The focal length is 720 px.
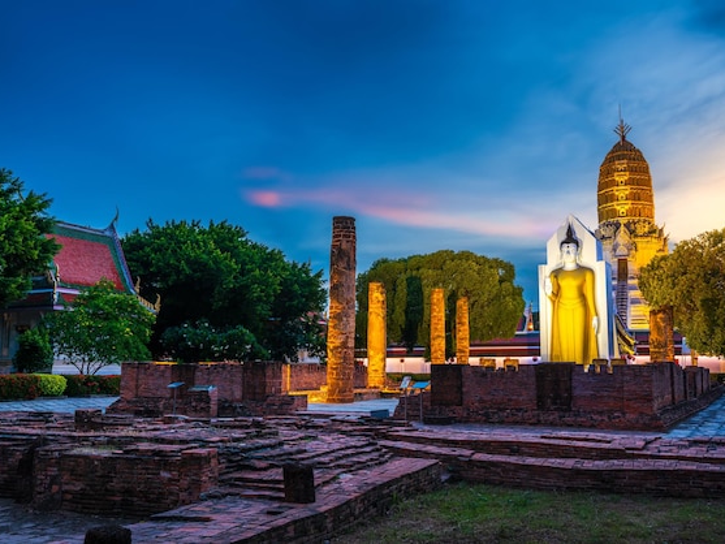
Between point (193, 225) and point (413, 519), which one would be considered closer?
point (413, 519)

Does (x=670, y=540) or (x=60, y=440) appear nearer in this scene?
(x=670, y=540)

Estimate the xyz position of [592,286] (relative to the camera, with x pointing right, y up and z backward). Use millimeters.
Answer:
(7135, -465, -22011)

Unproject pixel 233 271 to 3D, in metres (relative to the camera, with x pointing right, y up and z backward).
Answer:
(-5.77, 0.03, -32.19)

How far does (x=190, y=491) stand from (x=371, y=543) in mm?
1934

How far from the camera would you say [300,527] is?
582 cm

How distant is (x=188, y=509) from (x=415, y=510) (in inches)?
92.9

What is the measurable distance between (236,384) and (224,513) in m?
12.1

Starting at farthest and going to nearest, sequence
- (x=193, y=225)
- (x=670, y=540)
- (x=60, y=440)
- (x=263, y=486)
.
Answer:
(x=193, y=225) > (x=60, y=440) > (x=263, y=486) > (x=670, y=540)

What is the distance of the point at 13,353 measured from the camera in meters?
31.8

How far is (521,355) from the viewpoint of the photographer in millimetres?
50213

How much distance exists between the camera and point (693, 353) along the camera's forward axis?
1557 inches

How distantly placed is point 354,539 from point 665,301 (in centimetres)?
3065

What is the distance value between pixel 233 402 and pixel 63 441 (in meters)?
8.86

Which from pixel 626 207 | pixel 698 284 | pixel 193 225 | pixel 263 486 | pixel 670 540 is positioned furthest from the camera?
pixel 626 207

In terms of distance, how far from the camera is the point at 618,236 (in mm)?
66262

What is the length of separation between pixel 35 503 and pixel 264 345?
27062 mm

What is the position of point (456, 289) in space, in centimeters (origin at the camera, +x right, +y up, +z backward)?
(557, -105, -4239)

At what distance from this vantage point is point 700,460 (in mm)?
8657

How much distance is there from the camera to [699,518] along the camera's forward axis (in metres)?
6.76

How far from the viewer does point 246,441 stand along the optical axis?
359 inches

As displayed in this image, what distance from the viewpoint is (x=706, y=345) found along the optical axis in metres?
34.9
